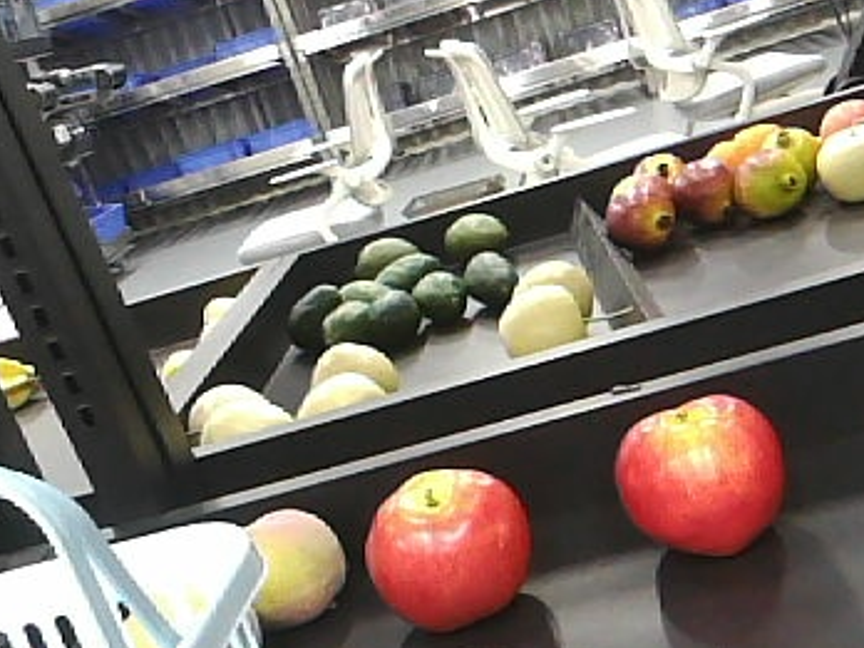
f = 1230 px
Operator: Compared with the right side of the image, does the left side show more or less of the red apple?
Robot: less
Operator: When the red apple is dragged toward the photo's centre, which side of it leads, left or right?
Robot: left
